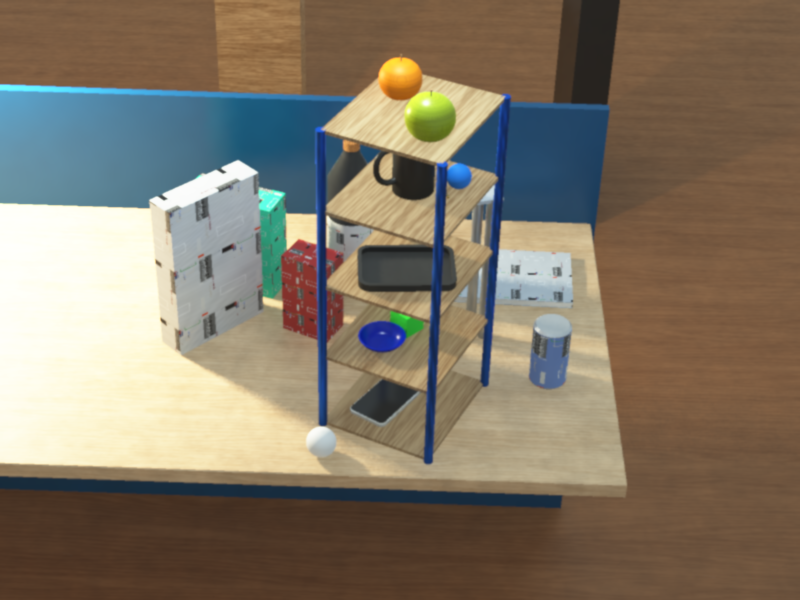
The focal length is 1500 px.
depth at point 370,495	12 feet.
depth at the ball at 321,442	8 feet.
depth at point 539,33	18 feet.
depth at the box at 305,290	9 feet.
